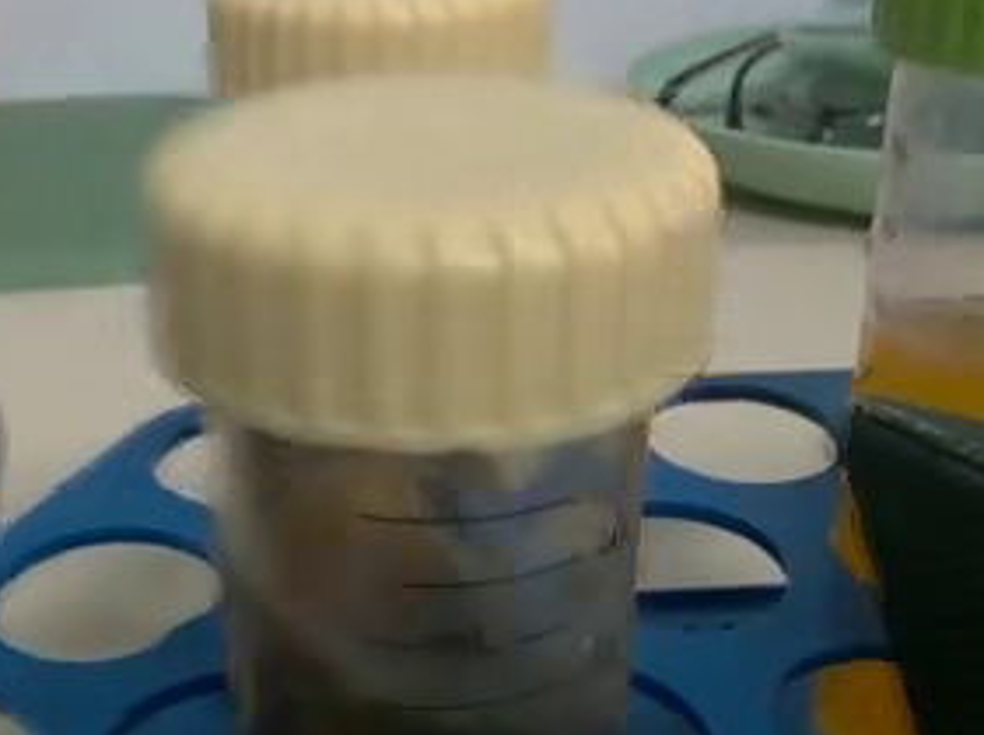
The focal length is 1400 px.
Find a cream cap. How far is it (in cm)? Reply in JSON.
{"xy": [397, 260], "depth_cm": 6.7}
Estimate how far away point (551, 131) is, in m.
0.08
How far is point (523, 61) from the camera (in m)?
0.13
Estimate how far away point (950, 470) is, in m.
0.09
